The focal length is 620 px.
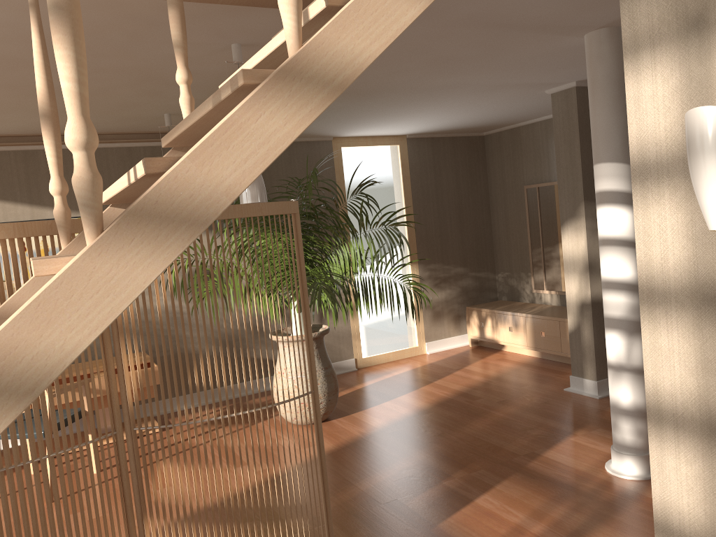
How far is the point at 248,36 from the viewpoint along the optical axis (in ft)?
9.89

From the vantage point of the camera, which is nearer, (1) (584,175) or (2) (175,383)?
(2) (175,383)

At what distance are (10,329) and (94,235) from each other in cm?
20

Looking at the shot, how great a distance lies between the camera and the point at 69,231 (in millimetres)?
1906

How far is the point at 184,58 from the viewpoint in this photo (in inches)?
80.8

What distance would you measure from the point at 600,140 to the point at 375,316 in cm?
367

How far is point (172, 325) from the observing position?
18.3ft

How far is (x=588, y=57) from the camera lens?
330 centimetres

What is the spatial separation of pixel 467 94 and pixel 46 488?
12.5 ft

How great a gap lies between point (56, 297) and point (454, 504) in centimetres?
273

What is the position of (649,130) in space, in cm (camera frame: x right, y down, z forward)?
(77, -36, 163)

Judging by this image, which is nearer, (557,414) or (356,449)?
(356,449)

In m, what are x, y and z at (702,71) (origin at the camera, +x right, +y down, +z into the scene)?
(0.83, -0.47, 1.49)

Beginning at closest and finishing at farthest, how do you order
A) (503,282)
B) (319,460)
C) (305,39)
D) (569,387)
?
(305,39) < (319,460) < (569,387) < (503,282)

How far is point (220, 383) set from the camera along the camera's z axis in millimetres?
5794

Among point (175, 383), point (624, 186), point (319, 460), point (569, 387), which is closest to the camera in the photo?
point (175, 383)

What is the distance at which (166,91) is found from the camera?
395 centimetres

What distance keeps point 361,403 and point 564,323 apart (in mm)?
2023

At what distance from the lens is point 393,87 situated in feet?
13.7

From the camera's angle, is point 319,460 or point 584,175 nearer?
point 319,460

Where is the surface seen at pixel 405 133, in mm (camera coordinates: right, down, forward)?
(504, -1422, 6519)

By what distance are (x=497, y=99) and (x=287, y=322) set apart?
284 cm

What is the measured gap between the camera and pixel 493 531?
297 centimetres
